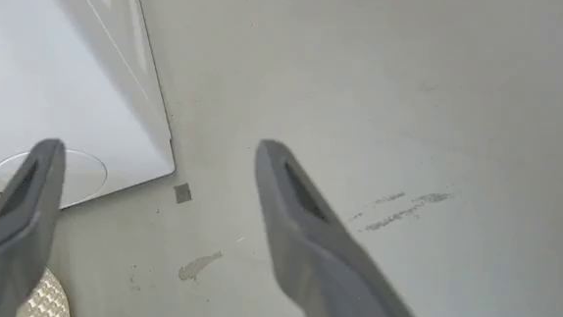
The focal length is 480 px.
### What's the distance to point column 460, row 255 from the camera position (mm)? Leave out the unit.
460

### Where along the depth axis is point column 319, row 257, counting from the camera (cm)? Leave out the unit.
9

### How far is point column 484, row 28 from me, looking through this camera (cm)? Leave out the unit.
56

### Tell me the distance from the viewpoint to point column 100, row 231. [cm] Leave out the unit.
50

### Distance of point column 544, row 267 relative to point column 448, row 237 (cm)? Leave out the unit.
7

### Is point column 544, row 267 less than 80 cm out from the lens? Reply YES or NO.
YES

